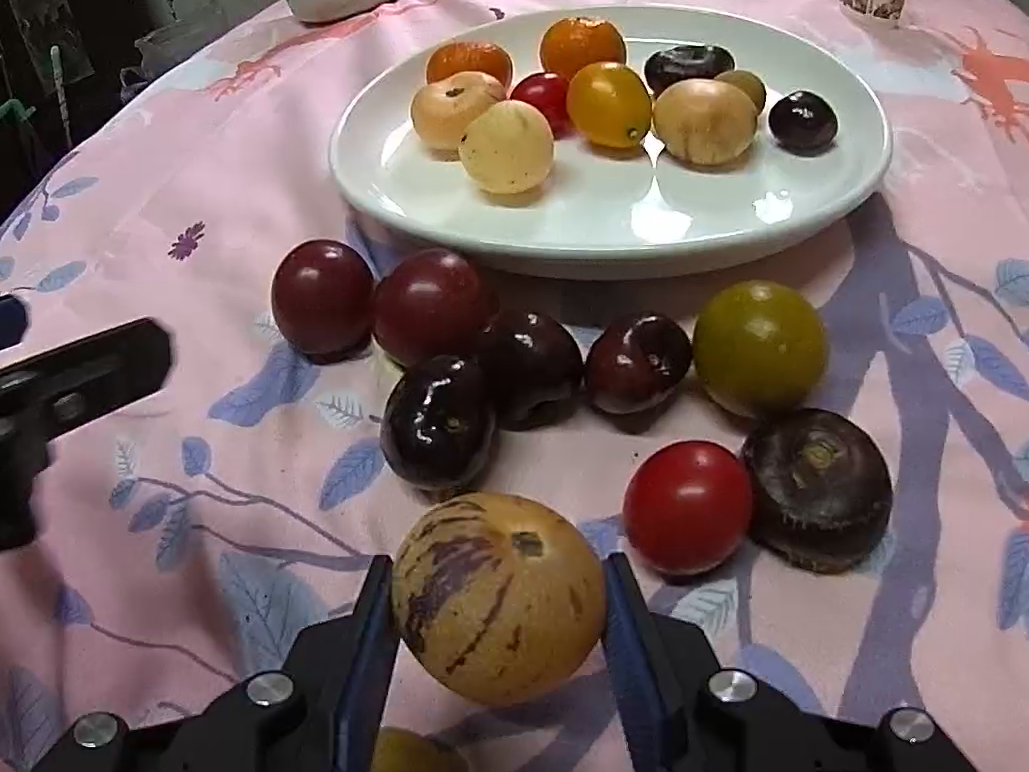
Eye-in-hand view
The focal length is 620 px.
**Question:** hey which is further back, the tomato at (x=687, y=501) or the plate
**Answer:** The plate sits farther back.

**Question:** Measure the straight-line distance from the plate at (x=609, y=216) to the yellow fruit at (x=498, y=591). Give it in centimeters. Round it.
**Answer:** Roughly 17 cm.

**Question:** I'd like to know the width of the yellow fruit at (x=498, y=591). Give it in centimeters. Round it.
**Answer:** I'd say 4 cm.

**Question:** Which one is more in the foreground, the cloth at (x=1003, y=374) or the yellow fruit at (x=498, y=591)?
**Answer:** The yellow fruit is closest.

